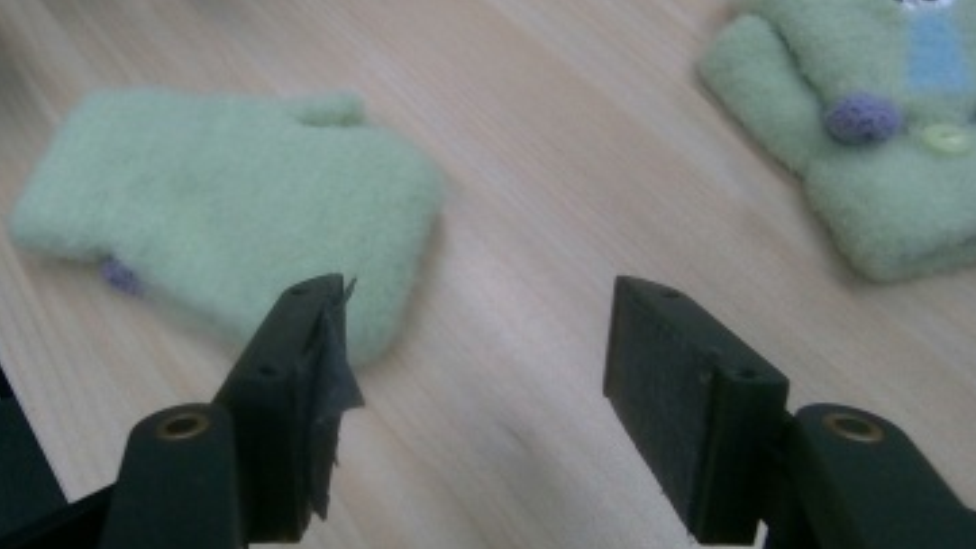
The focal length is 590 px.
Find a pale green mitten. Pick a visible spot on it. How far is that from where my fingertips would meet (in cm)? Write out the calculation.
Where the fingertips would meet: pixel (470, 312), depth ≈ 11.2 cm
Pale green mitten: pixel (231, 196), depth ≈ 15.2 cm
Ahead = object depth - fingertip depth = 15.2 - 11.2 = 4.0 cm
Right of the fingertips ≈ -5.9 cm
Down from the fingertips ≈ -2.8 cm
Distance = √(ahead² + right² + down²) = √(4.0² + (-5.9)² + (-2.8)²) = 7.7 cm
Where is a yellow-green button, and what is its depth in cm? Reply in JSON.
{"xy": [944, 136], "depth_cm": 15.5}
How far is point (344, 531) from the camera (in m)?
0.137
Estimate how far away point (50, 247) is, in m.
0.162
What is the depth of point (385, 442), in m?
0.145
